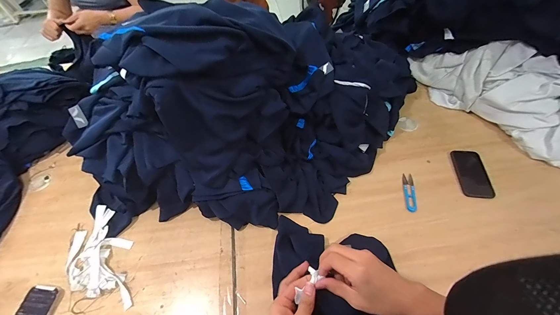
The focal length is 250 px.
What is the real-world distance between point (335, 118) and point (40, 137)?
0.989m

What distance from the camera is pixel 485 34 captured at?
2.512ft

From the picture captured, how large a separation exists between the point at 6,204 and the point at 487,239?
1.319 metres

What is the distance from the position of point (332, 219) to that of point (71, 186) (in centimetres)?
80.6

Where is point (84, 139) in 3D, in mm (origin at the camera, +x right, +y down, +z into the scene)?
(-520, -49, 653)

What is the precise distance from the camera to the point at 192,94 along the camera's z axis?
20.69 inches

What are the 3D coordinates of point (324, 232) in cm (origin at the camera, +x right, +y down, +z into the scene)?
(11.5, 19.2, 62.8)

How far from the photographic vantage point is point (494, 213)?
0.634 meters

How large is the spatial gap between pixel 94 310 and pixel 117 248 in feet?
0.454

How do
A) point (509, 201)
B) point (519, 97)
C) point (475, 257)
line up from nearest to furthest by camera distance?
point (475, 257) < point (509, 201) < point (519, 97)

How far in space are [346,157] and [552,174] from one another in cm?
57.0

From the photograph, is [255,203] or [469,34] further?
[469,34]

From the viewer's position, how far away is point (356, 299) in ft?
1.232

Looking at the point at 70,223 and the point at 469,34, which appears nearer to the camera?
the point at 70,223

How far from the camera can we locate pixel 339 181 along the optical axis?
0.702 meters

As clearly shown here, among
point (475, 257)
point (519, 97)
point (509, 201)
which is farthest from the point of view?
point (519, 97)

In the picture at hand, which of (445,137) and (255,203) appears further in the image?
(445,137)

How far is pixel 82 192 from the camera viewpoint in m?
0.753

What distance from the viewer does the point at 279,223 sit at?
0.634 meters

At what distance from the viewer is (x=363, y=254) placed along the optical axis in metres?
0.382

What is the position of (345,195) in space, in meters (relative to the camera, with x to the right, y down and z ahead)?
(0.185, 0.107, 0.691)

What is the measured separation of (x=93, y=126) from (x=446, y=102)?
43.65 inches

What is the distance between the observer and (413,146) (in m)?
0.772
